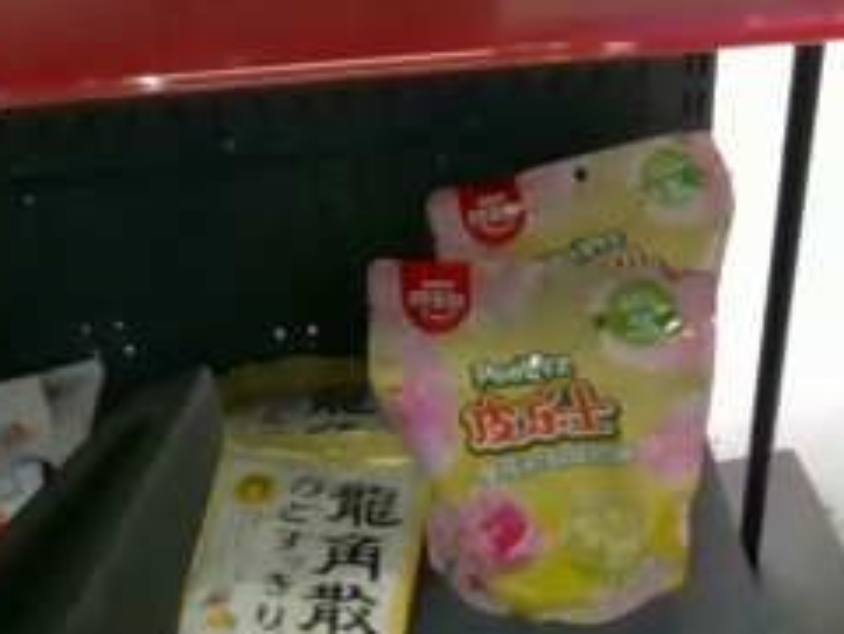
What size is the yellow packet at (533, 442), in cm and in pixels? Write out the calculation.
Real size: about 15.4 cm
Edges: (405, 437), (705, 449)
Size in the image = sqrt((705 - 405)^2 + (449 - 437)^2) = 300 px
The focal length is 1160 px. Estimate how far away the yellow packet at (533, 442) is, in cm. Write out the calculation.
Depth = focal length * real size / size in the image = 1160 * 15.4 / 300 = 59.5 cm
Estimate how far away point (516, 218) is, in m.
0.60
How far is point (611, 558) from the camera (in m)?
0.62
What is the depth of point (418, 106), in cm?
68.2
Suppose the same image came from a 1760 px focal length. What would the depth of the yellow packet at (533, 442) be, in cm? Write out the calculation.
Depth = focal length * real size / size in the image = 1760 * 15.4 / 300 = 90.3 cm
